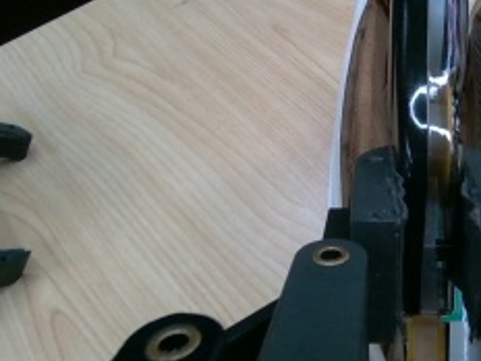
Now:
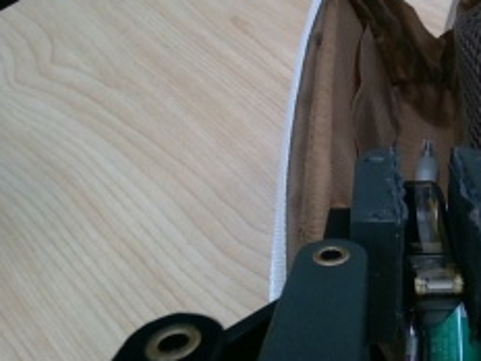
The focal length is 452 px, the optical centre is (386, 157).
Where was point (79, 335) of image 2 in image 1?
[137, 281]
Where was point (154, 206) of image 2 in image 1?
[203, 179]
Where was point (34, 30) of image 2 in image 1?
[98, 29]
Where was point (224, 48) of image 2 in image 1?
[266, 51]
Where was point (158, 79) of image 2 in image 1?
[207, 74]
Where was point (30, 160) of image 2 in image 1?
[95, 137]
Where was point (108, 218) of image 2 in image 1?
[163, 188]
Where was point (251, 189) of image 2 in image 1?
[288, 169]
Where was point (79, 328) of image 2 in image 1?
[137, 276]
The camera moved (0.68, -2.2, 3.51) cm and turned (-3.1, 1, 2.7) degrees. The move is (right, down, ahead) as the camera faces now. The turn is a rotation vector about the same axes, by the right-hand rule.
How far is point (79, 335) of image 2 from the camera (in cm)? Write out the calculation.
Same point in image 1: (137, 281)
Lens distortion: small
Corrected for the turn = (137, 281) rotated by (3.1, -1, -2.7) degrees = (136, 268)
Shift in y = 268 − 335 = -67 px
Pixels from centre = 268 − 157 = 111 px
Depth = (focal length × move down − pixels from centre × move ahead) ÷ shift = (452 × (-2.2) − 111 × 3.51) ÷ (-67) = (-994.4 − 389.61) ÷ (-67) = -1384.01 ÷ (-67) = 20.7 cm
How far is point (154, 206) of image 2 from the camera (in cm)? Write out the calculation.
Same point in image 1: (203, 179)
Lens distortion: small
Corrected for the turn = (203, 179) rotated by (3.1, -1, -2.7) degrees = (195, 163)
Shift in y = 163 − 206 = -43 px
Pixels from centre = 163 − 157 = 6 px
Depth = (focal length × move down − pixels from centre × move ahead) ÷ shift = (452 × (-2.2) − 6 × 3.51) ÷ (-43) = (-994.4 − 21.06) ÷ (-43) = -1015.46 ÷ (-43) = 23.6 cm
